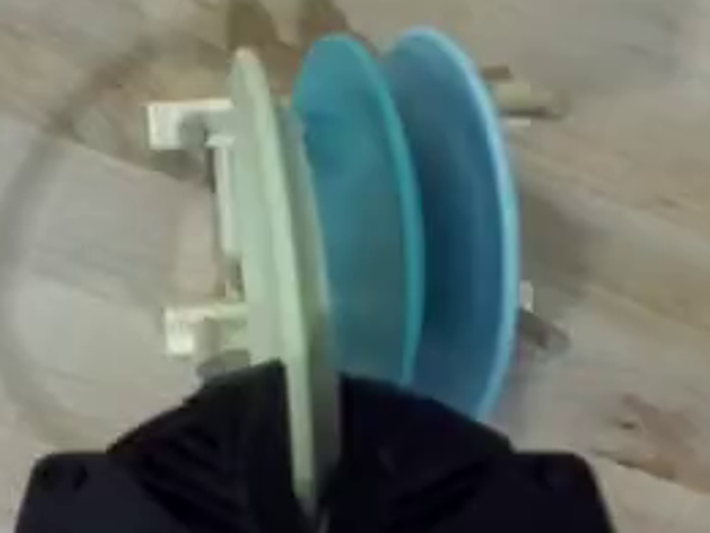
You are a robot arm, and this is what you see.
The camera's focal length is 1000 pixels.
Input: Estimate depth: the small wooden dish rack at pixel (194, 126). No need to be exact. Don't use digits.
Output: thirty-two centimetres
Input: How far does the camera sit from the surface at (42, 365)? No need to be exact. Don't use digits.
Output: thirty-four centimetres
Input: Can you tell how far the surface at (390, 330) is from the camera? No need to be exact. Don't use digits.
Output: twenty-four centimetres
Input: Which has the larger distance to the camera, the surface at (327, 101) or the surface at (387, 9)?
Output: the surface at (387, 9)
